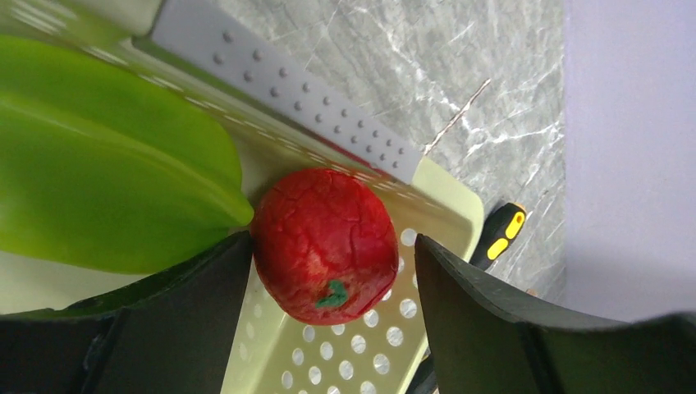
is the red fruit at <322, 227> over 10 cm wide
Return a boolean.
Answer: false
distance camera the red fruit at <322, 227>
Answer: 12.3 cm
What's the camera depth reading for the green fruit at <121, 197>?
Answer: 9.3 cm
